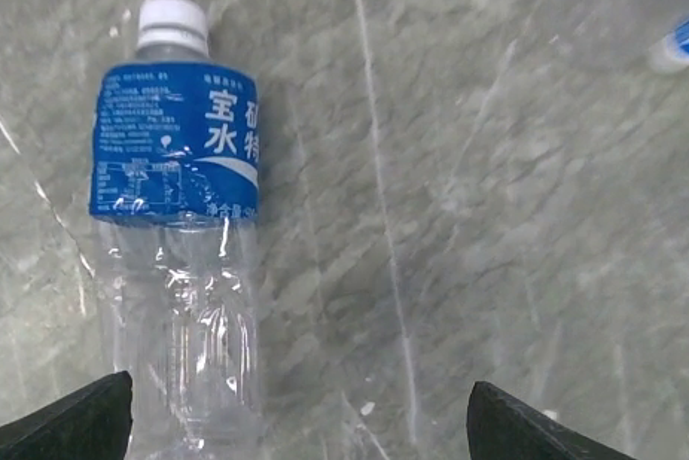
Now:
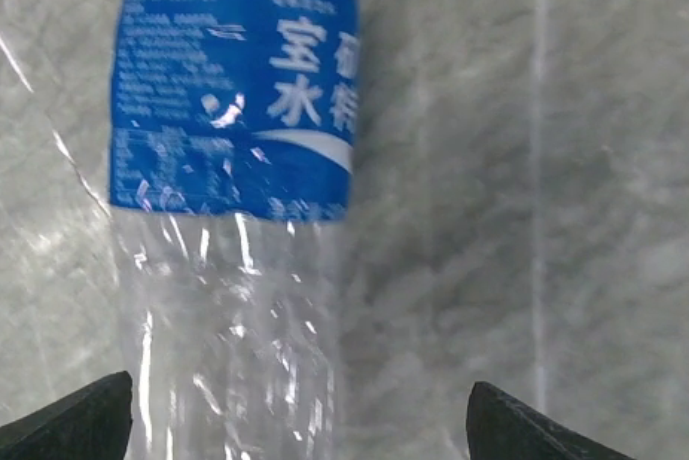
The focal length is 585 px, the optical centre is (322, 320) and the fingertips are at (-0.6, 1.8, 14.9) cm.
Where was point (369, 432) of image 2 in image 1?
[285, 400]
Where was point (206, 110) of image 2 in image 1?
[163, 145]
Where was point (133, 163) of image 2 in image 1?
[111, 183]
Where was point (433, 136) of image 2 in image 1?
[312, 178]
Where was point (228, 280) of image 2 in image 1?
[177, 269]
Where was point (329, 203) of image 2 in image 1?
[246, 206]
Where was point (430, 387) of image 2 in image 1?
[327, 360]
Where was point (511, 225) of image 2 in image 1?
[370, 236]
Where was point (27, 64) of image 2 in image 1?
[16, 134]
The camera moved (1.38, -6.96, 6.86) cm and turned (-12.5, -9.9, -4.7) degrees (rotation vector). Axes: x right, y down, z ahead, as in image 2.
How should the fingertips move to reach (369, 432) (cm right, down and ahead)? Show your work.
Same point in image 1: (285, 400)
Lens distortion: small
Corrected for the turn = (285, 400) rotated by (12.5, 9.9, 4.7) degrees = (385, 273)
Shift in y = 273 - 432 = -159 px
Pixels from centre = 273 - 320 = -47 px
Depth = (focal length * move down - pixels from centre * move ahead) / shift = (585 * (-6.96) - (-47) * 6.86) / (-159) = (-4071.6 - (-322.42)) / (-159) = -3749.18 / (-159) = 23.6 cm
Right of the camera = (x - centre x) * depth / focal length = (369 - 322) * 23.6 / 585 = 1.9 cm
Down from the camera = (y - centre y) * depth / focal length = (432 - 320) * 23.6 / 585 = 4.5 cm
From the fingertips = (right, down, depth) - fingertips = (1.9, 4.5, 23.6) - (-0.6, 1.8, 14.9) = (2.5, 2.7, 8.7) cm
Would the fingertips close on that exact spot? no
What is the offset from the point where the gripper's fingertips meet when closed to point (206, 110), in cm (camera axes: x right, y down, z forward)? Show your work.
Same point in image 1: (163, 145)
Lens distortion: small
Corrected for the turn = (163, 145) rotated by (12.5, 9.9, 4.7) degrees = (279, -8)
Shift in y = -8 - 110 = -118 px
Pixels from centre = -8 - 320 = -328 px
Depth = (focal length * move down - pixels from centre * move ahead) / shift = (585 * (-6.96) - (-328) * 6.86) / (-118) = (-4071.6 - (-2250.08)) / (-118) = -1821.52 / (-118) = 15.4 cm
Right of the camera = (x - centre x) * depth / focal length = (206 - 322) * 15.4 / 585 = -3.1 cm
Down from the camera = (y - centre y) * depth / focal length = (110 - 320) * 15.4 / 585 = -5.5 cm
From the fingertips = (right, down, depth) - fingertips = (-3.1, -5.5, 15.4) - (-0.6, 1.8, 14.9) = (-2.5, -7.3, 0.5) cm
Would the fingertips close on that exact spot? no
